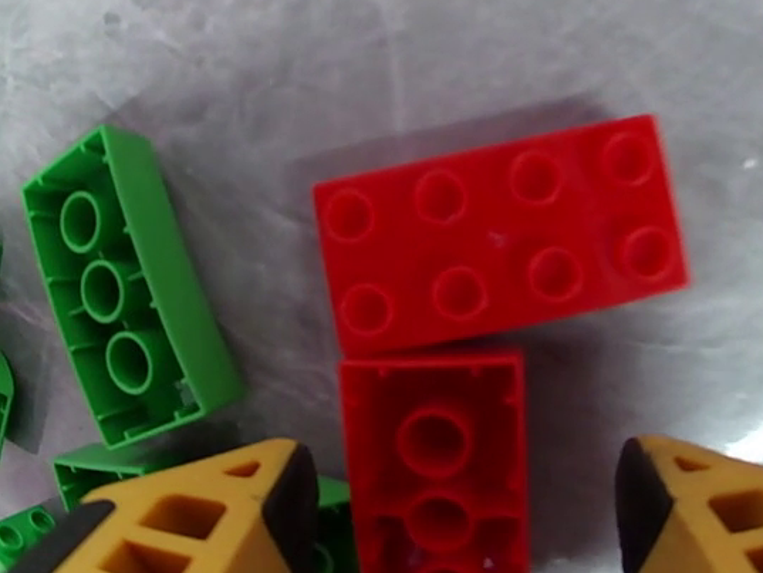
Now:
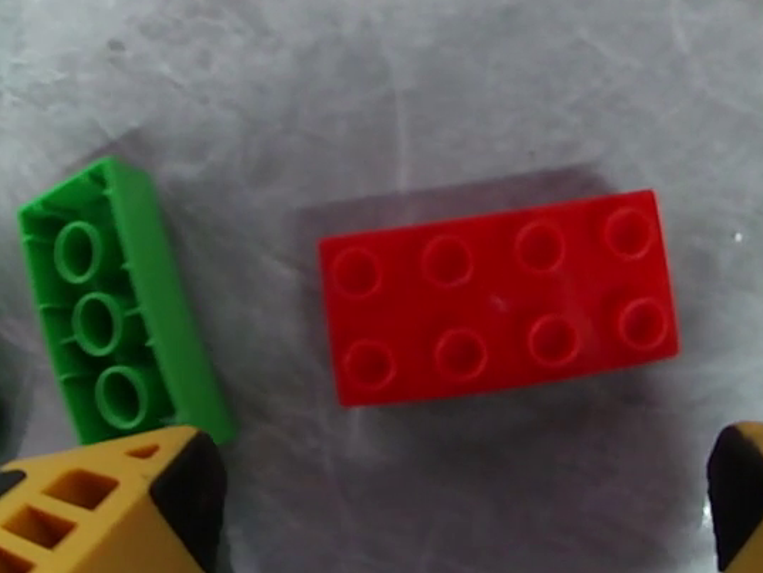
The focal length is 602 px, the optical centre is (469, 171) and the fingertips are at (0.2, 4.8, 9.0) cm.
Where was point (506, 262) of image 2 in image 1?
[501, 195]
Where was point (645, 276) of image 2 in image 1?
[648, 204]
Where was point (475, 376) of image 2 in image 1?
[475, 315]
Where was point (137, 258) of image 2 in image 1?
[136, 221]
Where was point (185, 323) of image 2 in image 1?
[190, 286]
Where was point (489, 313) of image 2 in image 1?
[486, 249]
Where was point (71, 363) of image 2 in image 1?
[81, 333]
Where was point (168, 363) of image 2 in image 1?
[172, 324]
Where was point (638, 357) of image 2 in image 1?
[646, 290]
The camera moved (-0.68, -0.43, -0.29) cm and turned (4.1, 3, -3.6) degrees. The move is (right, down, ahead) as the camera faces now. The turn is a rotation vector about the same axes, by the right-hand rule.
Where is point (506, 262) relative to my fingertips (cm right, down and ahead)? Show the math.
Same point in image 1: (501, 195)
Lens distortion: small
Without the rotation = (501, 195) rotated by (-4.1, -3, 3.6) degrees = (467, 239)
Disparity in x = 467 − 506 = -39 px
Pixels from centre = 467 − 469 = -2 px
Depth = (focal length × move right − pixels from centre × move ahead) ÷ disparity = (602 × (-0.68) − (-2) × (-0.29)) ÷ (-39) = (-409.36 − 0.58) ÷ (-39) = -409.94 ÷ (-39) = 10.5 cm
Right of the camera = (x − centre x) × depth ÷ focal length = (506 − 469) × 10.5 ÷ 602 = 0.6 cm
Down from the camera = (y − centre y) × depth ÷ focal length = (262 − 171) × 10.5 ÷ 602 = 1.6 cm
From the fingertips = (right, down, depth) − fingertips = (0.6, 1.6, 10.5) − (0.2, 4.8, 9.0) = (0.4, -3.2, 1.5) cm
Between the fingers? no
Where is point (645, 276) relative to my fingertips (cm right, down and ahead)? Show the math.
Same point in image 1: (648, 204)
Lens distortion: small
Without the rotation = (648, 204) rotated by (-4.1, -3, 3.6) degrees = (612, 257)
Disparity in x = 612 − 645 = -33 px
Pixels from centre = 612 − 469 = 143 px
Depth = (focal length × move right − pixels from centre × move ahead) ÷ disparity = (602 × (-0.68) − 143 × (-0.29)) ÷ (-33) = (-409.36 − (-41.47)) ÷ (-33) = -367.89 ÷ (-33) = 11.1 cm
Right of the camera = (x − centre x) × depth ÷ focal length = (645 − 469) × 11.1 ÷ 602 = 3.2 cm
Down from the camera = (y − centre y) × depth ÷ focal length = (276 − 171) × 11.1 ÷ 602 = 1.9 cm
From the fingertips = (right, down, depth) − fingertips = (3.2, 1.9, 11.1) − (0.2, 4.8, 9.0) = (3.0, -2.9, 2.1) cm
Between the fingers? no
